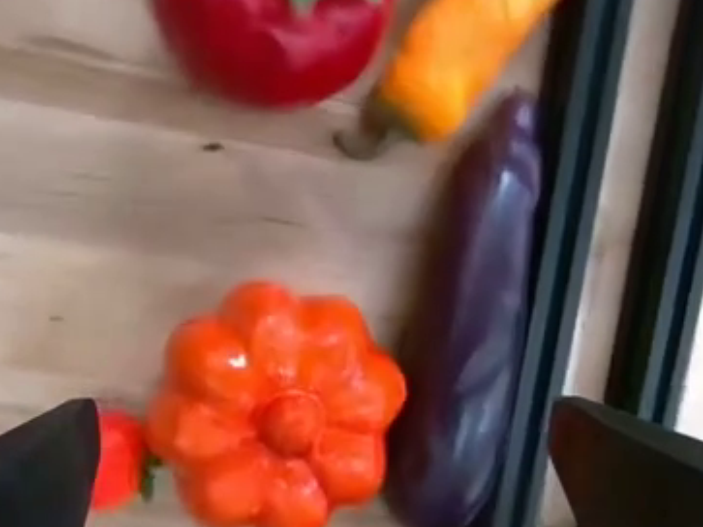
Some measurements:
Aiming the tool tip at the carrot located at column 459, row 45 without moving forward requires 0.049 meters to the right and 0.067 meters up.
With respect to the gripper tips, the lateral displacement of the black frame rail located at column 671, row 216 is 0.143 meters to the right.
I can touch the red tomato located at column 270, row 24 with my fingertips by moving 0.013 meters to the left, 0.070 meters up and 0.089 meters forward.
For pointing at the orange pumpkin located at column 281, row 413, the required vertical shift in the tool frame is down.
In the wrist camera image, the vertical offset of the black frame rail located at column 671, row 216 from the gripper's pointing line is 0.007 meters up.
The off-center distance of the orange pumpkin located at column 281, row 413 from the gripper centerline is 0.010 meters to the left.
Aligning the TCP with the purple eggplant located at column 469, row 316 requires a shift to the right.
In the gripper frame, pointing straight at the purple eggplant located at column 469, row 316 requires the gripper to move down.
